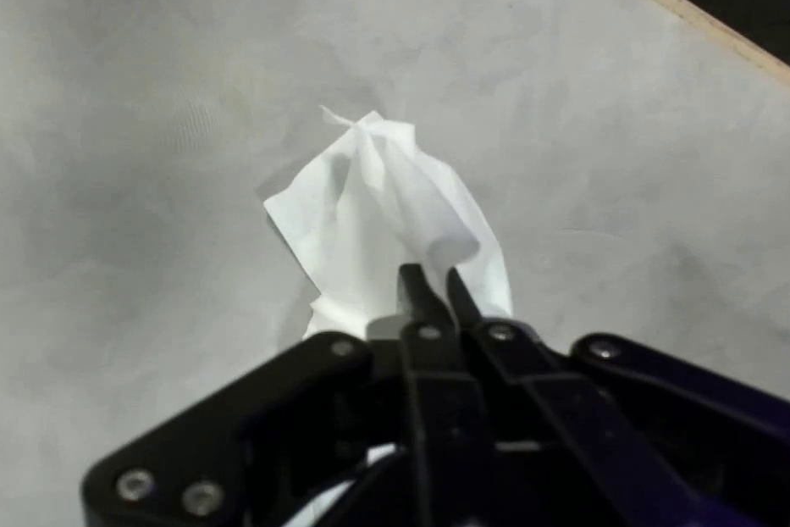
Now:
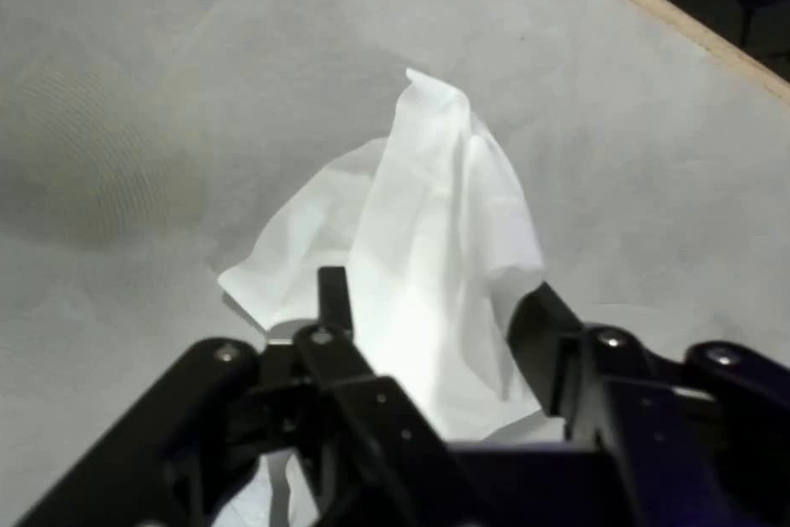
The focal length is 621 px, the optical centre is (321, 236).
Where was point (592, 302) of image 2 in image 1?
[559, 229]
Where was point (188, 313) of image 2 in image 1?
[235, 212]
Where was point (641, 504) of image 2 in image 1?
on the gripper
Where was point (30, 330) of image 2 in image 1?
[124, 216]
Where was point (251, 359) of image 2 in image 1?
on the gripper
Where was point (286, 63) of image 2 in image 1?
[315, 23]
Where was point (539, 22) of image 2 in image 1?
out of view
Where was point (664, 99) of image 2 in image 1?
[636, 58]
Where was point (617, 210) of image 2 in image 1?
[588, 151]
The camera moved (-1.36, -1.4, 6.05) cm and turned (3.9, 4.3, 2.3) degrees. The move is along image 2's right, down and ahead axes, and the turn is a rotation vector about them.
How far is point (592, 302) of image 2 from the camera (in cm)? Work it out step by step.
Match in image 1: (559, 229)
Lens distortion: small
Without the rotation = (559, 229) rotated by (-3.9, -4.3, -2.3) degrees = (508, 263)
Shift in x = 508 - 592 = -84 px
Pixels from centre = 508 - 321 = 187 px
Depth = (focal length × move right - pixels from centre × move ahead) / shift = (621 × (-1.36) - 187 × 6.05) / (-84) = (-844.56 - 1131.35) / (-84) = -1975.91 / (-84) = 23.5 cm
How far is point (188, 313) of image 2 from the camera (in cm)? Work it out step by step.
Match in image 1: (235, 212)
Lens distortion: small
Without the rotation = (235, 212) rotated by (-3.9, -4.3, -2.3) degrees = (187, 259)
Shift in y = 259 - 313 = -54 px
Pixels from centre = 259 - 236 = 23 px
Depth = (focal length × move down - pixels from centre × move ahead) / shift = (621 × (-1.4) - 23 × 6.05) / (-54) = (-869.4 - 139.15) / (-54) = -1008.55 / (-54) = 18.7 cm
